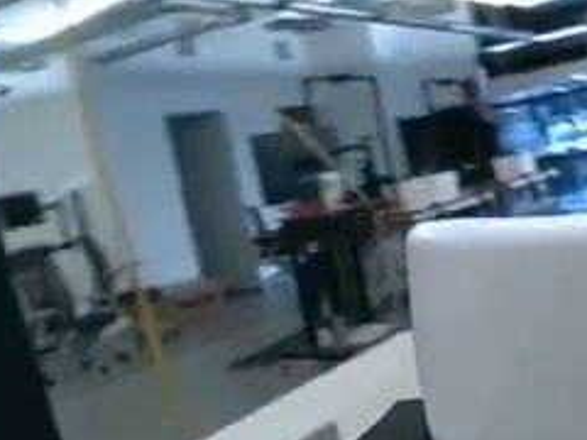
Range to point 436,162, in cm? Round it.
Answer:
459 centimetres
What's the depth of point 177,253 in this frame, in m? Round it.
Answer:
5.00 metres
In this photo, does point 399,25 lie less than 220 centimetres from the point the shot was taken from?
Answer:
no
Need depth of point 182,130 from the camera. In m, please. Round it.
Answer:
5.05 metres
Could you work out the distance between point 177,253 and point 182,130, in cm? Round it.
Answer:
73 centimetres
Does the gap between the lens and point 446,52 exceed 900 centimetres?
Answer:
no
